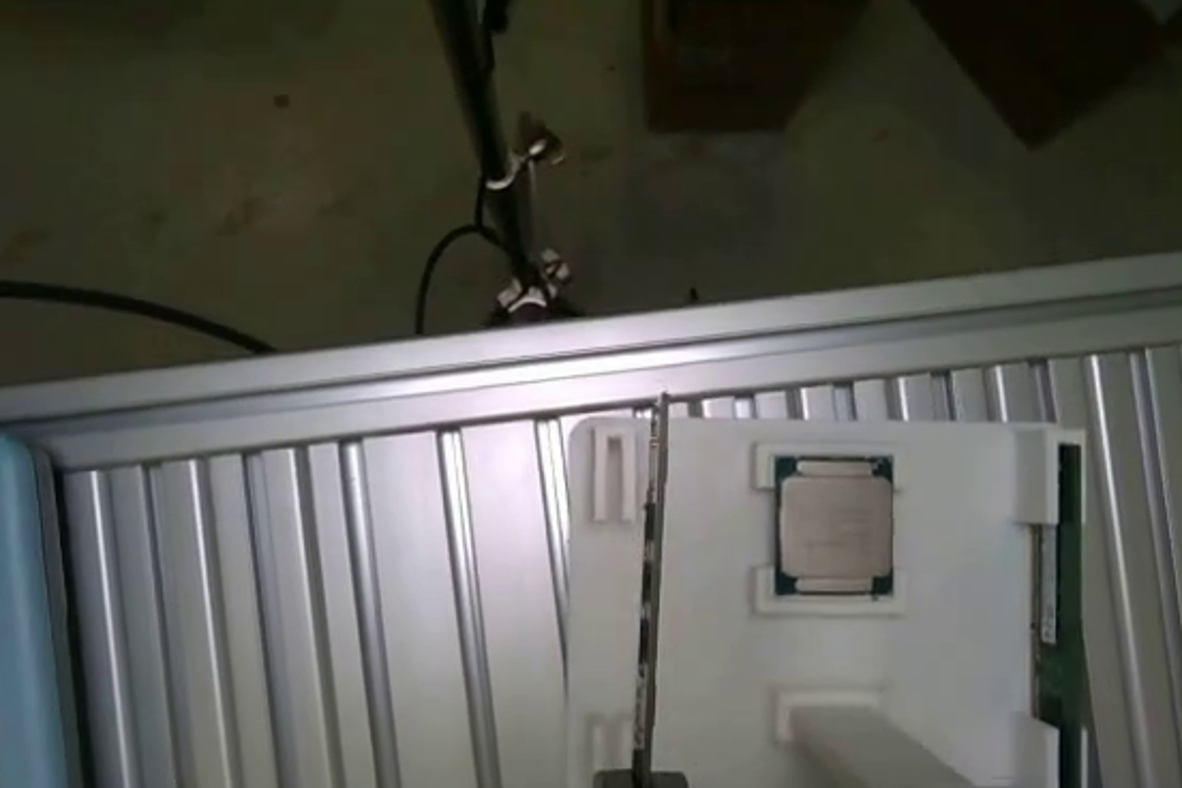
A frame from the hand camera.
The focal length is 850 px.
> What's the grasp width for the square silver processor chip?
Maybe 4.4 cm.
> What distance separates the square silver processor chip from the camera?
31.6 cm from the camera.
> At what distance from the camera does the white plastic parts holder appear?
Somewhere near 32.7 cm.
